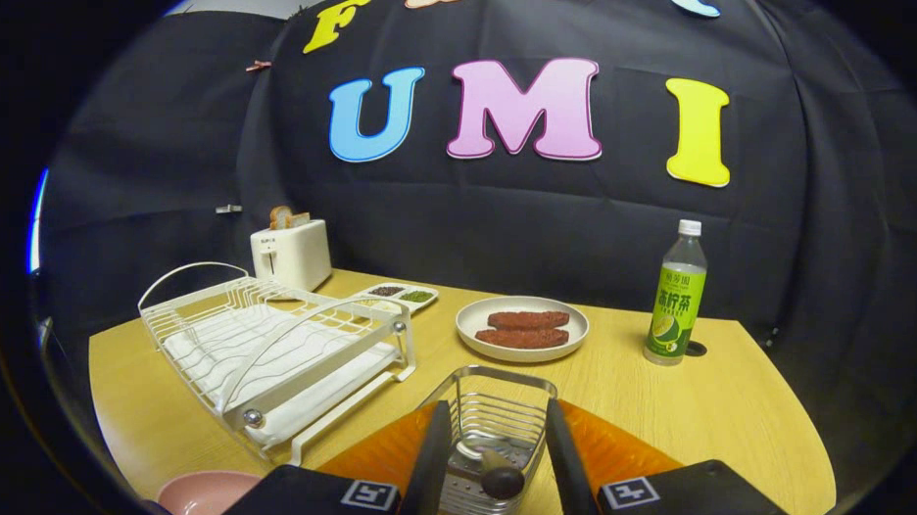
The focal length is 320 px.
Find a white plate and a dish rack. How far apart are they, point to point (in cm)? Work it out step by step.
White plate: at (470, 318), depth ~ 48.3 cm
Dish rack: at (283, 352), depth ~ 34.9 cm
Gap across the image ~ 25.1 cm
Depth gap = 48.3 - 34.9 = 13.4 cm
Total distance = sqrt(gap across the image**2 + depth gap**2) = sqrt(25.1**2 + 13.4**2) = 28.5 cm
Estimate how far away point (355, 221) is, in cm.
75.4
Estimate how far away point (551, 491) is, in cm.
18.9
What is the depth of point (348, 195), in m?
0.739
